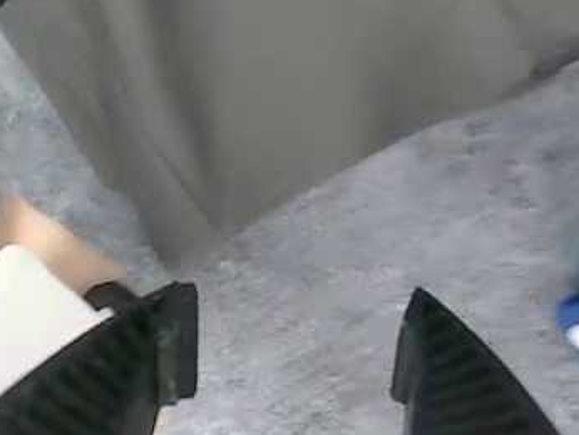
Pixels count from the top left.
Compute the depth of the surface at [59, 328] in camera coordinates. It's about 17.6 cm away.
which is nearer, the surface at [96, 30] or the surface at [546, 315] The surface at [96, 30], it seems.
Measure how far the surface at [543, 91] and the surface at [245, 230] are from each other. Just about 8.2 cm.
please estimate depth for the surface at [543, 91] Maybe 17.9 cm.
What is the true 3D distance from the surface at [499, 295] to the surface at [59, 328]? The distance is about 11.6 cm.
